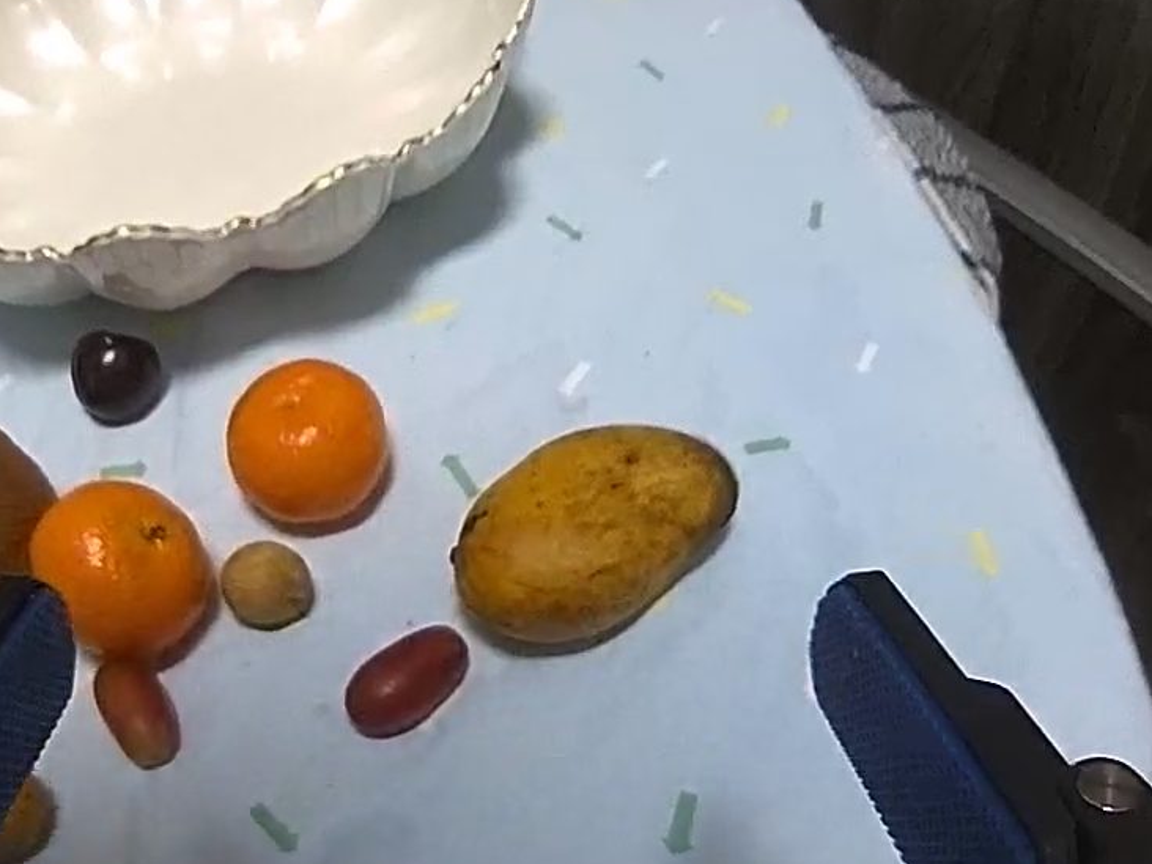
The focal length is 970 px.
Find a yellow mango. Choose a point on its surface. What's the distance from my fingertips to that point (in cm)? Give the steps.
Where the fingertips would meet: at (449, 574), depth ≈ 12.9 cm
Yellow mango: at (592, 532), depth ≈ 21.9 cm
Forward = object depth - fingertip depth = 21.9 - 12.9 = 9.0 cm
Right of the fingertips ≈ 3.4 cm
Down from the fingertips ≈ 1.6 cm
Total distance = √(forward² + right² + down²) = √(9.0² + 3.4² + 1.6²) = 9.8 cm
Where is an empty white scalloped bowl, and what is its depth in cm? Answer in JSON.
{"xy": [175, 104], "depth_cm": 41.6}
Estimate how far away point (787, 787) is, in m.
0.20
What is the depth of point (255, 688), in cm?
22.9
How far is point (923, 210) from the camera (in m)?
0.33
